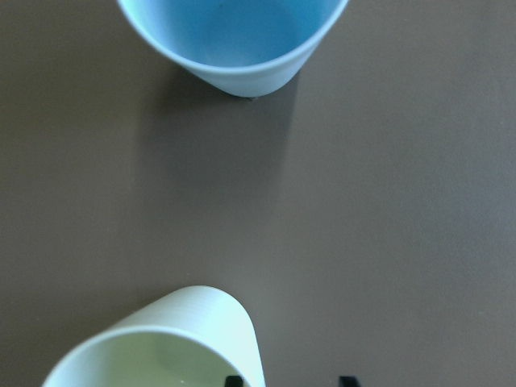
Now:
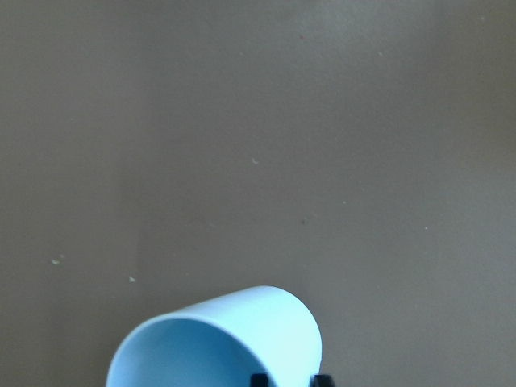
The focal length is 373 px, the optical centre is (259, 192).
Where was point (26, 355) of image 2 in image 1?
out of view
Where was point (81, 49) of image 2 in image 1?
out of view
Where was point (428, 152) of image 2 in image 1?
out of view
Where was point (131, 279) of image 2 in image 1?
out of view
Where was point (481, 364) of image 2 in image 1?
[472, 92]
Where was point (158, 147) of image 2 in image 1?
out of view
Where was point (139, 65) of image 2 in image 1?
out of view
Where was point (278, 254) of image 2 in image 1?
out of view
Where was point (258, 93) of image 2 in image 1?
out of view
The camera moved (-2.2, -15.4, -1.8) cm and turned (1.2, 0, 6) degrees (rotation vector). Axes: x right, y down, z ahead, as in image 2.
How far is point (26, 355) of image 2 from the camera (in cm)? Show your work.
Same point in image 1: out of view, so can't triangulate
Estimated depth: about 21.9 cm
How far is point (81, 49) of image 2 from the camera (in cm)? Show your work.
Same point in image 1: out of view, so can't triangulate
Estimated depth: about 21.5 cm
